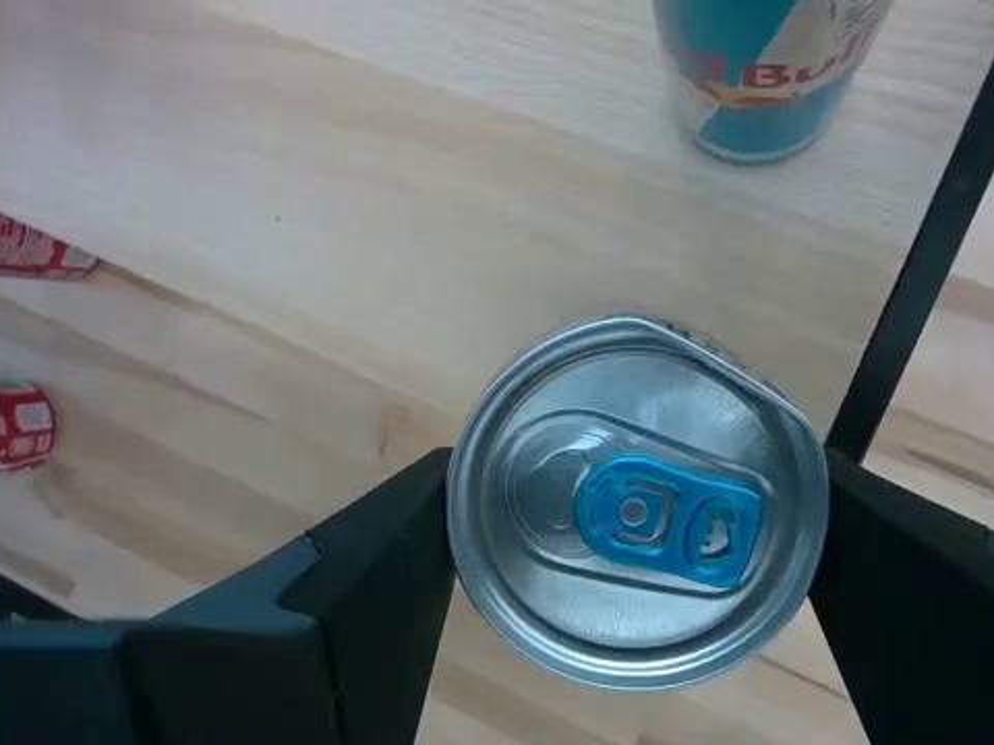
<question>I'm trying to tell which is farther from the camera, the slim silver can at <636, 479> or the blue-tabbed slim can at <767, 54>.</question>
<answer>The blue-tabbed slim can lies farther out.</answer>
